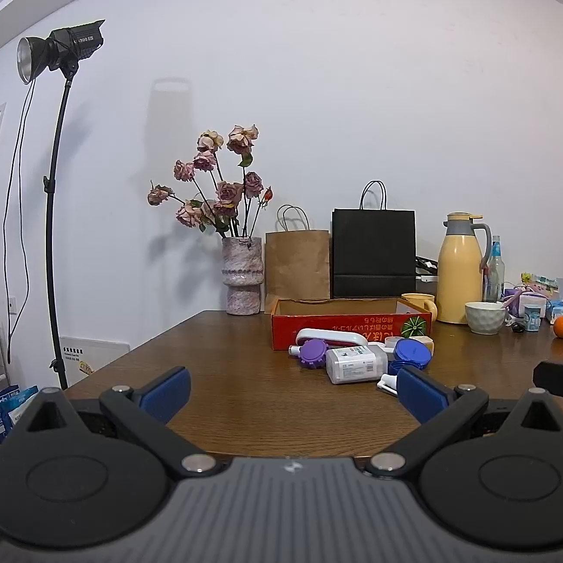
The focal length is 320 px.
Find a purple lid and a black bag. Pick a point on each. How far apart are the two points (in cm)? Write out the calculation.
Purple lid: pixel (314, 353), depth ≈ 52.8 cm
Black bag: pixel (373, 253), depth ≈ 94.8 cm
Gap across the image ≈ 29.3 cm
Depth gap = 94.8 - 52.8 = 42.0 cm
Total distance = √(gap across the image² + depth gap²) = √(29.3² + 42.0²) = 51.2 cm
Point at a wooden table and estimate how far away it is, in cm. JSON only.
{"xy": [253, 390], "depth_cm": 45.1}
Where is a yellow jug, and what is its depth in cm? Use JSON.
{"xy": [461, 273], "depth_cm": 80.4}
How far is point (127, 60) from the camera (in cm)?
102.7
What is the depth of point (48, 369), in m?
1.210
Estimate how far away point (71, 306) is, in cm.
116.5
